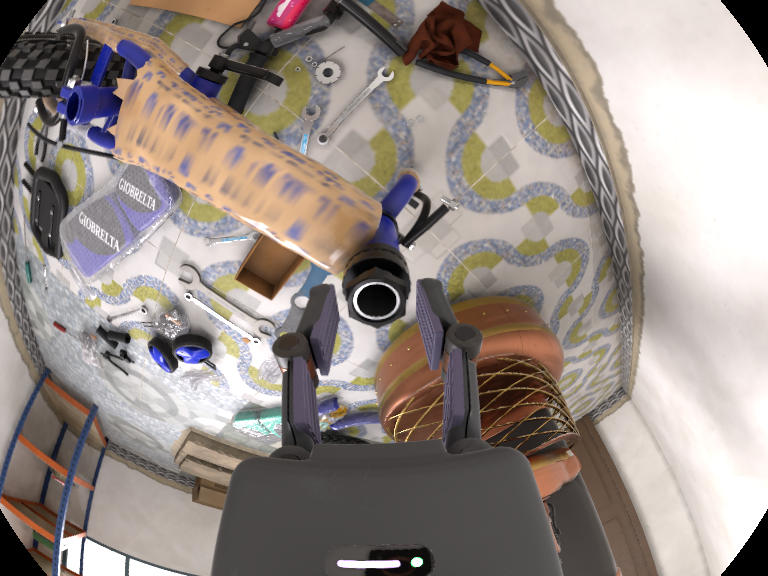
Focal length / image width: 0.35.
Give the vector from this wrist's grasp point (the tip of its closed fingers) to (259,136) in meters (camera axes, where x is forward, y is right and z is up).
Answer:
(0.000, -0.074, 0.109)

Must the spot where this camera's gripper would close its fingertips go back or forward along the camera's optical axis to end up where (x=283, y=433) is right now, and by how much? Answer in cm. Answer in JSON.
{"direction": "back", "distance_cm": 6.2}

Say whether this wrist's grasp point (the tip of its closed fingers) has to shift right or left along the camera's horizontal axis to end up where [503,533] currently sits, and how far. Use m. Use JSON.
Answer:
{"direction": "right", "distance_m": 0.026}

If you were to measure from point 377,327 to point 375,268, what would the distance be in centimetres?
3.6

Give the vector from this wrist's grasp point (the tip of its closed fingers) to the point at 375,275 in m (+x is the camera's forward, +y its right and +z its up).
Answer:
(0.000, -0.001, 0.020)

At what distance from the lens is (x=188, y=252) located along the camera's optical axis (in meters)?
0.462

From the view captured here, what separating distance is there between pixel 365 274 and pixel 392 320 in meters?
0.031

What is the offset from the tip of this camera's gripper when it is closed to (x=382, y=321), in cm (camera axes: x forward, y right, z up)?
(1.5, 0.3, -0.5)

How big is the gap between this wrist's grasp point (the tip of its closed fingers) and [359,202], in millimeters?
73

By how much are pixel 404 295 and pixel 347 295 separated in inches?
1.19

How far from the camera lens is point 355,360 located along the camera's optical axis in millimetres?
718

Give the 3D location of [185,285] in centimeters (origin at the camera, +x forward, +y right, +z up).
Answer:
(49.6, -45.6, 0.6)

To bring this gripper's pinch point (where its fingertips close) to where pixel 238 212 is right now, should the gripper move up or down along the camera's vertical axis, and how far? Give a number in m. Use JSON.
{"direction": "up", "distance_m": 0.064}

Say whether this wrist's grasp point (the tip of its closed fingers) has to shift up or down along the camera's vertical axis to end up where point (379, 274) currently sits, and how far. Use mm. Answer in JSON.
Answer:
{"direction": "up", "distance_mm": 21}

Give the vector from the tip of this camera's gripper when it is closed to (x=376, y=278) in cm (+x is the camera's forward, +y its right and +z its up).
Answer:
(0.0, 0.0, 1.8)

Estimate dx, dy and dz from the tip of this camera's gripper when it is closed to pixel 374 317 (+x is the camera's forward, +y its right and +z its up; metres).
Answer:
(0.016, -0.002, -0.003)

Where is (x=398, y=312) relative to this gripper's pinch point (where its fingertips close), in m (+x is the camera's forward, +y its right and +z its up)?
(0.011, 0.012, 0.000)

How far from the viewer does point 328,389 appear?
787 mm

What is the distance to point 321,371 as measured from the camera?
0.114m

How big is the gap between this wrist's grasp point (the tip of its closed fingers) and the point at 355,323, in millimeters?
511
